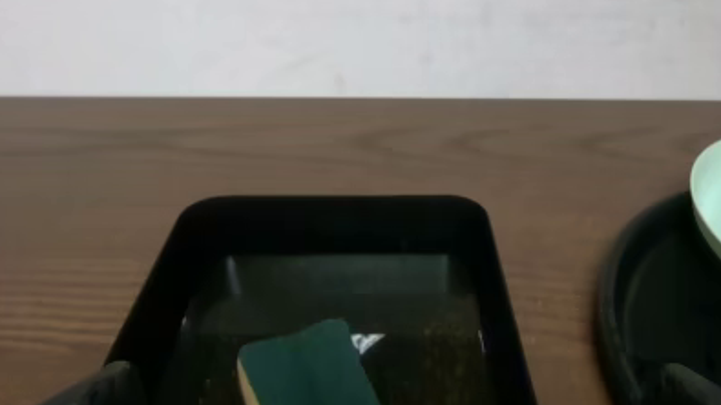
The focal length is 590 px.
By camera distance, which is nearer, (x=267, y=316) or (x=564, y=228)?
(x=267, y=316)

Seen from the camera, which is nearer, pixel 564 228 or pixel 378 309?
pixel 378 309

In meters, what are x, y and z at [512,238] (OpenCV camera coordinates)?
(0.106, 0.025, 0.407)

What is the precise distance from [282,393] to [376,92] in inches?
15.97

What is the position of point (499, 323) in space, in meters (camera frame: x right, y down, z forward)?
(0.074, 0.064, 0.311)

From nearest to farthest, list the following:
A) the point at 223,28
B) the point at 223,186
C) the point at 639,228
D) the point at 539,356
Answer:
1. the point at 539,356
2. the point at 639,228
3. the point at 223,186
4. the point at 223,28

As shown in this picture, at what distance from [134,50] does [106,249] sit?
27.4 centimetres

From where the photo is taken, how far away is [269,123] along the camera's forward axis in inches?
22.55

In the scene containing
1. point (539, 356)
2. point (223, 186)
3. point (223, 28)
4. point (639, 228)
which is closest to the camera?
point (539, 356)

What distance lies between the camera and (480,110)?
587 mm

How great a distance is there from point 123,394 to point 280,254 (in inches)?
11.99

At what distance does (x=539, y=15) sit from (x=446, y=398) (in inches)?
15.90

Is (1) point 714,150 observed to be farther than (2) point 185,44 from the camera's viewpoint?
No

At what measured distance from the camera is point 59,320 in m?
0.353

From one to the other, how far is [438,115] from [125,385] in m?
0.514

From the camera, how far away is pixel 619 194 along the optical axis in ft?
1.470

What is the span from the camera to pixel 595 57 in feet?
1.892

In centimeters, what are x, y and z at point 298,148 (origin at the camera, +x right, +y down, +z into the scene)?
(-5.4, -4.8, 52.7)

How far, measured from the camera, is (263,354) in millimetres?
280

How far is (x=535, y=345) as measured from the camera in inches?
12.74

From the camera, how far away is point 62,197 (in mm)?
469

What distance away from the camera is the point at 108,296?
370 millimetres

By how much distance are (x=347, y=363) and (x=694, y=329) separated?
199 mm
